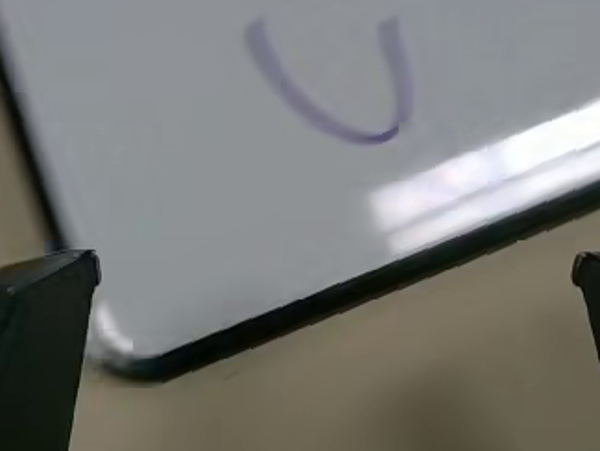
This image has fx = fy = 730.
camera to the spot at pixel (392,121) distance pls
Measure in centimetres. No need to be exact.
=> 16 cm
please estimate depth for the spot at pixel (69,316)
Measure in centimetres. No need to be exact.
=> 9 cm
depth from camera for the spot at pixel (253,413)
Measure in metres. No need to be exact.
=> 0.15 m
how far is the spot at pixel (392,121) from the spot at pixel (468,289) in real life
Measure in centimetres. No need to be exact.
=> 4 cm
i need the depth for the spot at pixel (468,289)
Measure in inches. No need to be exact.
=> 6 in
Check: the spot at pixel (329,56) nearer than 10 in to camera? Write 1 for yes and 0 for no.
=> 1
